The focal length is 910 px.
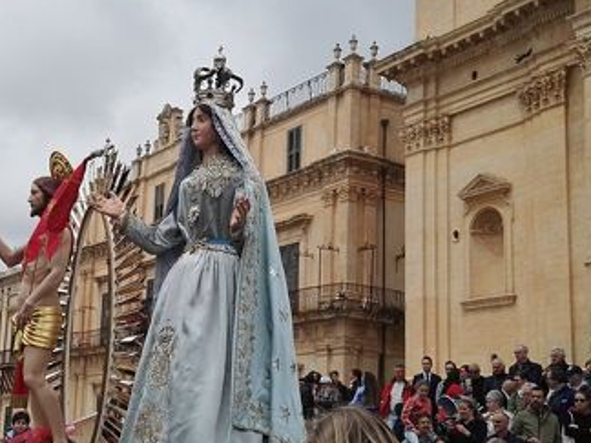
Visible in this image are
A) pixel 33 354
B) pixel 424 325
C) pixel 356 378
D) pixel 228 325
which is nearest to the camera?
pixel 228 325

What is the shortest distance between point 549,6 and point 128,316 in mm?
15713

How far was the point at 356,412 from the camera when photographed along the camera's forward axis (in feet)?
8.05

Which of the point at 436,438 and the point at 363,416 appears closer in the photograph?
the point at 363,416

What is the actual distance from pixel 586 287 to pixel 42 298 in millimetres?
13659

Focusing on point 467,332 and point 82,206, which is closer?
point 82,206

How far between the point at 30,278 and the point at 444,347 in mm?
15353

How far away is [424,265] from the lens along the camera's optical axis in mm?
21140

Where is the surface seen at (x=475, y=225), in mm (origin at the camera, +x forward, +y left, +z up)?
(20680, -3904, -104)

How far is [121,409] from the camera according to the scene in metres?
5.54

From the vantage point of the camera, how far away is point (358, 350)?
2802 cm

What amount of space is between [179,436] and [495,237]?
56.1 feet

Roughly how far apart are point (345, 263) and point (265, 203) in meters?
23.8

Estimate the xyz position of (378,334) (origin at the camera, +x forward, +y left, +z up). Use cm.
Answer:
(2851, -254, -351)

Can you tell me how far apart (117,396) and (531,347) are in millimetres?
14086

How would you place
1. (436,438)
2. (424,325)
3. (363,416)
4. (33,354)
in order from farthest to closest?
(424,325), (436,438), (33,354), (363,416)

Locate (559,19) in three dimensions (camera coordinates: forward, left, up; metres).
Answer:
(19.31, -5.21, 4.02)

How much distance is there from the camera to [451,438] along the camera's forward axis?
11007 mm

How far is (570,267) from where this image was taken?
18074mm

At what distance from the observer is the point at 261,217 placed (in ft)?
15.5

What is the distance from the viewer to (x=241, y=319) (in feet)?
14.6

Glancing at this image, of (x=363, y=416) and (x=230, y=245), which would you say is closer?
(x=363, y=416)

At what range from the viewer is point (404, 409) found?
1331 centimetres
